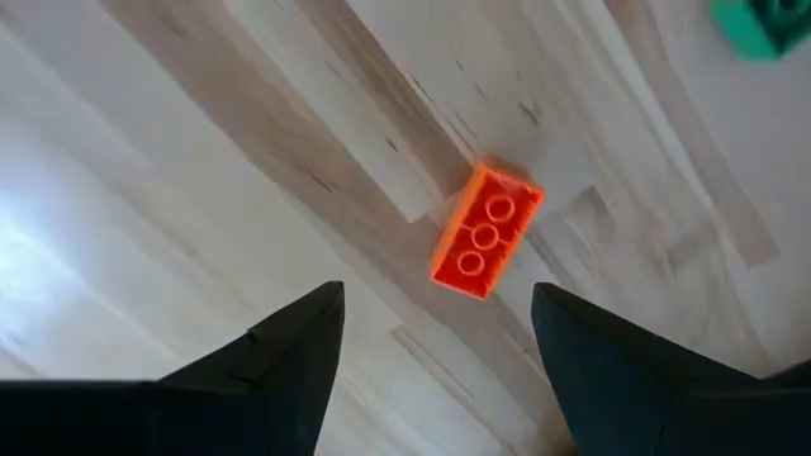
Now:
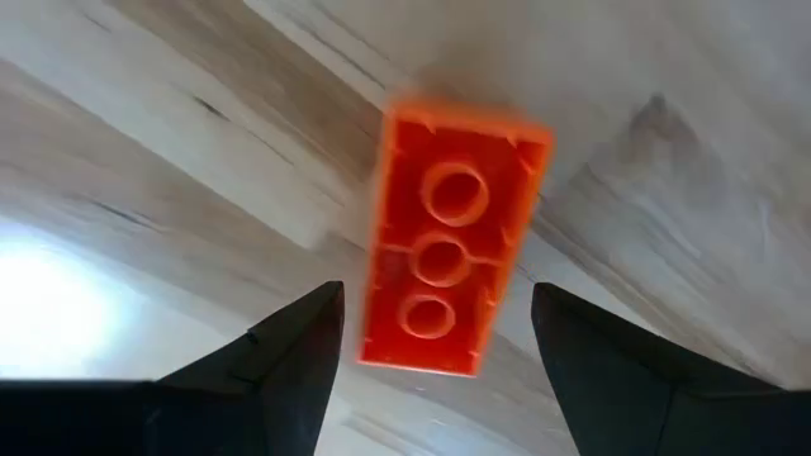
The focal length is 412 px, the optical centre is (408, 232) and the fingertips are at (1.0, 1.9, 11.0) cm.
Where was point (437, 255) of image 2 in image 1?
[484, 234]
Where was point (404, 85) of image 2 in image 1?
[482, 153]
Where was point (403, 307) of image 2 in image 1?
[461, 255]
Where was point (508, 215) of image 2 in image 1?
[519, 223]
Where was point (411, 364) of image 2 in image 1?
[455, 286]
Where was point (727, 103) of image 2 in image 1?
[622, 197]
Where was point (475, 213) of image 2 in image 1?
[506, 218]
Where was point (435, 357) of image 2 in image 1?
[468, 285]
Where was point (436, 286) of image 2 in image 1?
[480, 249]
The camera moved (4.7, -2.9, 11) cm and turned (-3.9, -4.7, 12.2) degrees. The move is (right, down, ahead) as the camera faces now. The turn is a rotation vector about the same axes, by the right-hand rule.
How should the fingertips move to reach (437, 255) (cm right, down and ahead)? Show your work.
Same point in image 1: (484, 234)
Lens distortion: small
Without the rotation = (484, 234) rotated by (3.9, 4.7, -12.2) degrees = (515, 186)
Parallax in x = 515 - 437 = 78 px
Pixels from centre = 515 - 408 = 107 px
Depth = (focal length * move right - pixels from centre * move ahead) / parallax = (412 * 4.7 - 107 * 11) / 78 = (1936.4 - 1177) / 78 = 759.4 / 78 = 9.7 cm
Right of the camera = (x - centre x) * depth / focal length = (437 - 408) * 9.7 / 412 = 0.7 cm
Down from the camera = (y - centre y) * depth / focal length = (255 - 232) * 9.7 / 412 = 0.5 cm
From the fingertips = (right, down, depth) - fingertips = (0.7, 0.5, 9.7) - (1.0, 1.9, 11.0) = (-0.3, -1.4, -1.3) cm
Between the fingers? maybe
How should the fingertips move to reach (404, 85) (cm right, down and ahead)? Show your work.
Same point in image 1: (482, 153)
Lens distortion: small
Without the rotation = (482, 153) rotated by (3.9, 4.7, -12.2) degrees = (497, 104)
Parallax in x = 497 - 404 = 93 px
Pixels from centre = 497 - 408 = 89 px
Depth = (focal length * move right - pixels from centre * move ahead) / parallax = (412 * 4.7 - 89 * 11) / 93 = (1936.4 - 979) / 93 = 957.4 / 93 = 10.3 cm
Right of the camera = (x - centre x) * depth / focal length = (404 - 408) * 10.3 / 412 = -0.1 cm
Down from the camera = (y - centre y) * depth / focal length = (85 - 232) * 10.3 / 412 = -3.7 cm
From the fingertips = (right, down, depth) - fingertips = (-0.1, -3.7, 10.3) - (1.0, 1.9, 11.0) = (-1.1, -5.6, -0.7) cm
Between the fingers? no
